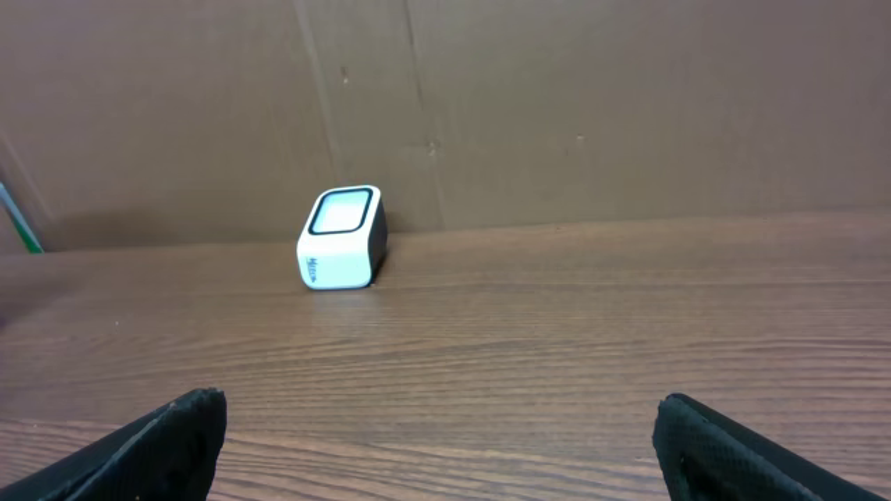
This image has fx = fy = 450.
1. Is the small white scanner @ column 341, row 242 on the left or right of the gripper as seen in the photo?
left
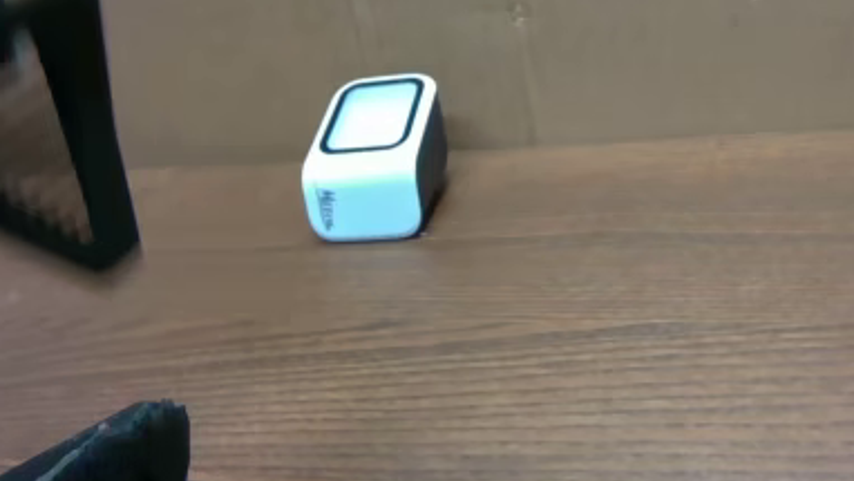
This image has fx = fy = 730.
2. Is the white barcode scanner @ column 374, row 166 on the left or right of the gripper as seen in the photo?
left
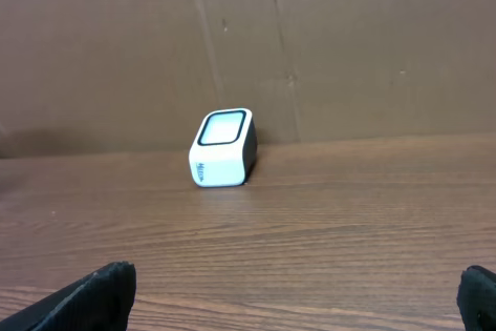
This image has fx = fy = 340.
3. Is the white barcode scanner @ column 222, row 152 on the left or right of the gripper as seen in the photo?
left
